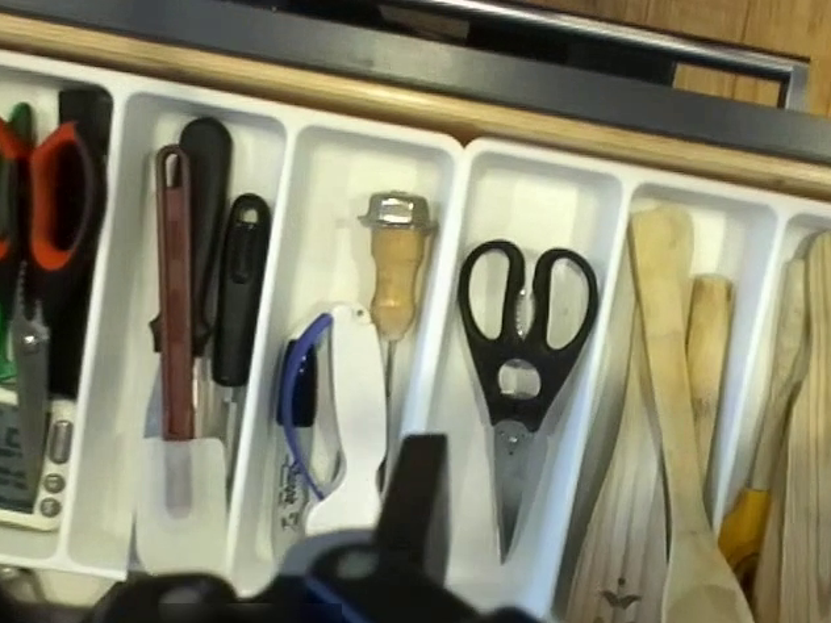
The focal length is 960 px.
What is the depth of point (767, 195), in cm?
55.2
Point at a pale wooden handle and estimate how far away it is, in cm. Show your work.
Position in the image: (395, 242)
Endpoints: (397, 339), (399, 228)
Apparent span = sqrt((399 - 397)^2 + (339 - 228)^2) = 111 px
Real span: about 6.5 cm
Distance from the camera = focal length * real span / apparent span = 960 * 6.5 / 111 = 56.2 cm
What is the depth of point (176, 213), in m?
0.540
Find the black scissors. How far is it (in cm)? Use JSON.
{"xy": [518, 409], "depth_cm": 58.4}
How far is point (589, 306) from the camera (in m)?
0.563
